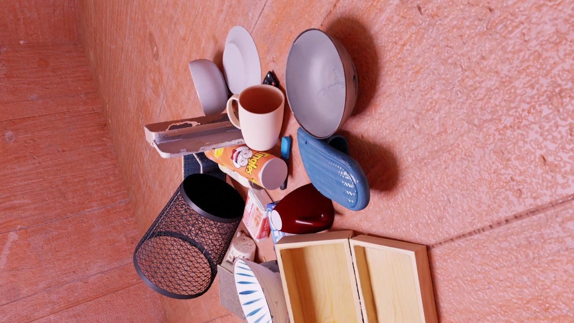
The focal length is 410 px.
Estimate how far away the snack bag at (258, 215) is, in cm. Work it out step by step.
Edges: (259, 190), (256, 242)
Real size: about 11.7 cm
Size in pixels = sqrt((259 - 256)^2 + (242 - 190)^2) = 52 px
Distance from the camera = focal length * real size / size in pixels = 410 * 11.7 / 52 = 92.2 cm
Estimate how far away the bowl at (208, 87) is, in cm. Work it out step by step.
Edges: (201, 58), (219, 113)
Real size: about 13.0 cm
Size in pixels = sqrt((219 - 201)^2 + (113 - 58)^2) = 58 px
Distance from the camera = focal length * real size / size in pixels = 410 * 13.0 / 58 = 91.9 cm
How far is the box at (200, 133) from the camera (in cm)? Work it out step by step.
Edges: (148, 142), (238, 129)
Real size: about 18.6 cm
Size in pixels = sqrt((238 - 148)^2 + (142 - 129)^2) = 91 px
Distance from the camera = focal length * real size / size in pixels = 410 * 18.6 / 91 = 83.8 cm
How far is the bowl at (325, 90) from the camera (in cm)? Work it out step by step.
Edges: (319, 29), (319, 139)
Real size: about 15.6 cm
Size in pixels = 139 - 29 = 110 px
Distance from the camera = focal length * real size / size in pixels = 410 * 15.6 / 110 = 58.1 cm
